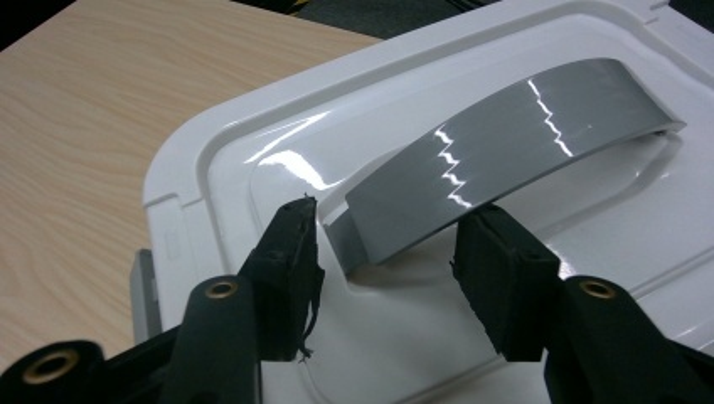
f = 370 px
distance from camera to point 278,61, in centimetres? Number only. 37.6
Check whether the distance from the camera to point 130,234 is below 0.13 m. No
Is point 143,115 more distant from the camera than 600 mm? No
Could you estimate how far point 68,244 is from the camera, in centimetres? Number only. 28.7
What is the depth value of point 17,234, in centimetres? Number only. 29.7
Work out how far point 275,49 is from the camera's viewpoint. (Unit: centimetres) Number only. 38.8
